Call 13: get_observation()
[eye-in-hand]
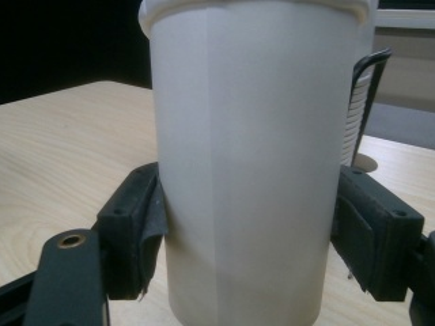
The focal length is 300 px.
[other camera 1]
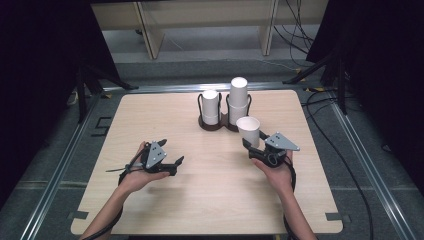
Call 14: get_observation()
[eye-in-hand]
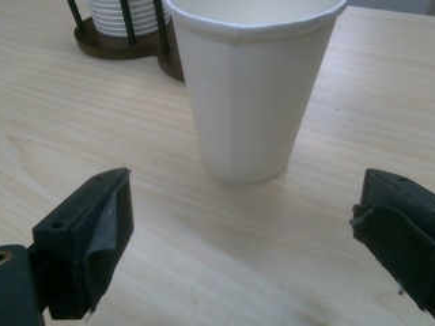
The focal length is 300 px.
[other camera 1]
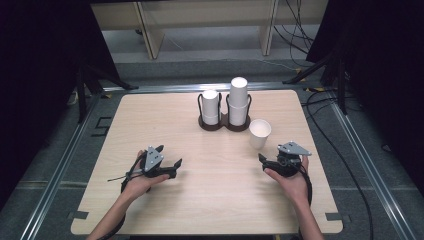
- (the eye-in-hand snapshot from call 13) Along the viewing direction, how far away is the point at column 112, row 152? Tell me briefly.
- Maybe 34.5 centimeters.
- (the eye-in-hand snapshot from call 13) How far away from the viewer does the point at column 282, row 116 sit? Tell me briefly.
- Roughly 6.2 centimeters.
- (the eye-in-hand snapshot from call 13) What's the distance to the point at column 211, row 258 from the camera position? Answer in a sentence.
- Its depth is about 7.3 centimeters.
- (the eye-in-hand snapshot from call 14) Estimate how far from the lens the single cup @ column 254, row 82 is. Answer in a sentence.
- I'd say 11.3 centimeters.
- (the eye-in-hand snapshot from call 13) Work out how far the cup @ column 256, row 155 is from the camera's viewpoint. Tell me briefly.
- Depth: 6.4 centimeters.
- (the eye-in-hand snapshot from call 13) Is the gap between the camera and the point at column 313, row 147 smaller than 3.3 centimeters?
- No.
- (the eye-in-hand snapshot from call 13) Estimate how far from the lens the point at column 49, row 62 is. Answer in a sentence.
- I'd say 102.1 centimeters.
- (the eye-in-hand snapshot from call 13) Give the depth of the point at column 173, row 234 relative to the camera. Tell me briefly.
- Approximately 8.0 centimeters.
